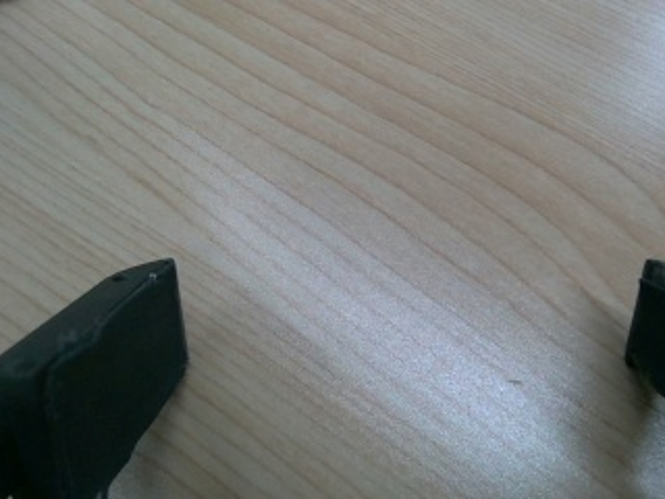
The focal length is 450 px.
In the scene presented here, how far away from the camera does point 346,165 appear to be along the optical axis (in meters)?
0.119

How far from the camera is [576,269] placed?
0.333 ft

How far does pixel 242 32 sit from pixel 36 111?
64 millimetres

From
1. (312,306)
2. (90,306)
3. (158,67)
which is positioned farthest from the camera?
(158,67)

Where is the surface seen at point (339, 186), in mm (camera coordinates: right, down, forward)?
(2, -16, 116)

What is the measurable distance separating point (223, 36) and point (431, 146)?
7.6 cm

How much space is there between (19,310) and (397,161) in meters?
0.096

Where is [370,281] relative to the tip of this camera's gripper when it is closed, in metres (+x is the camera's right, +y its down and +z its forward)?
(-0.008, 0.001, -0.007)

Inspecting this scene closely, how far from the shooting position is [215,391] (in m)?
0.096

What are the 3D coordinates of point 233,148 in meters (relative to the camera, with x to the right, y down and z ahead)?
(-0.026, -0.027, 0.124)

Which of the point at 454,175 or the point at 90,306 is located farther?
the point at 454,175

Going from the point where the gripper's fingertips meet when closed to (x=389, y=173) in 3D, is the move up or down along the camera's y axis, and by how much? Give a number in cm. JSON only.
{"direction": "up", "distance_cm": 2.6}

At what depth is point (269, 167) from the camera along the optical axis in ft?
0.394

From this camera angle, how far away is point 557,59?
0.131 meters

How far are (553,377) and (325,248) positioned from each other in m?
0.058

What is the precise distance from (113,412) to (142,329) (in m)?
0.012

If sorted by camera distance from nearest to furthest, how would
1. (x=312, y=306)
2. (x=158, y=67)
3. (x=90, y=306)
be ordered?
(x=90, y=306) → (x=312, y=306) → (x=158, y=67)

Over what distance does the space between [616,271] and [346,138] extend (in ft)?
0.246

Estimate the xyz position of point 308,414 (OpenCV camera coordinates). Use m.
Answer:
(-0.005, 0.034, 0.092)

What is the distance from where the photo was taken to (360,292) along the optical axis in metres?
0.103

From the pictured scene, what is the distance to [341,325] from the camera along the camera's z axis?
100 millimetres

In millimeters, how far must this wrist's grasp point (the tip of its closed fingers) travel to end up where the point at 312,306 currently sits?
24

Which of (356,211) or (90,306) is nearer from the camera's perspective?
(90,306)

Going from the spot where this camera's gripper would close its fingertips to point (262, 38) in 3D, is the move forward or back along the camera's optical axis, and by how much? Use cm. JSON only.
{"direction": "forward", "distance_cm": 3.0}

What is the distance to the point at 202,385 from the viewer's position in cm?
9.7

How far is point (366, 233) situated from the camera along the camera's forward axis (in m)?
0.110

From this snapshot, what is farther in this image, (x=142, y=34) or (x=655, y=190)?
(x=142, y=34)
